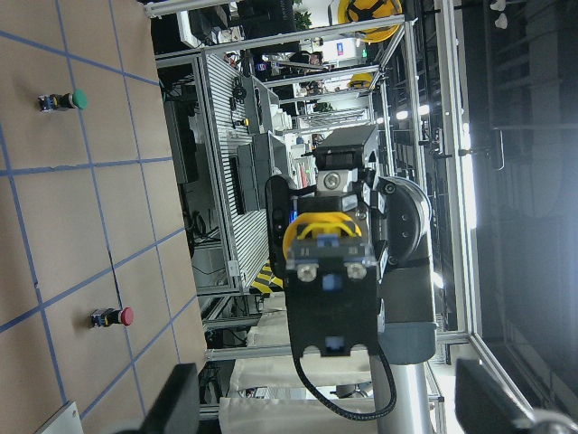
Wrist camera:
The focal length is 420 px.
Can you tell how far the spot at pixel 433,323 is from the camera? 0.439m.
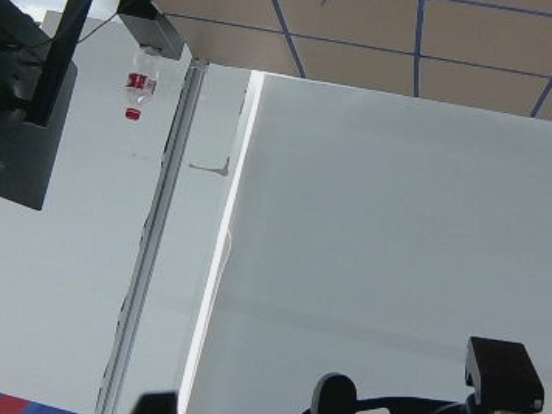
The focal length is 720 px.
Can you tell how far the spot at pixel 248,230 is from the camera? 2.684m.
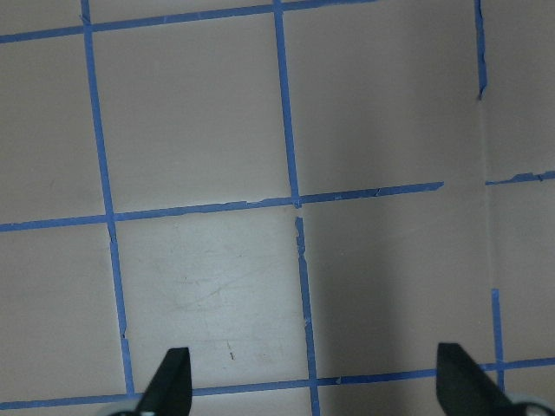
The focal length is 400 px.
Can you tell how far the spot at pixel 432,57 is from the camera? 0.496m.
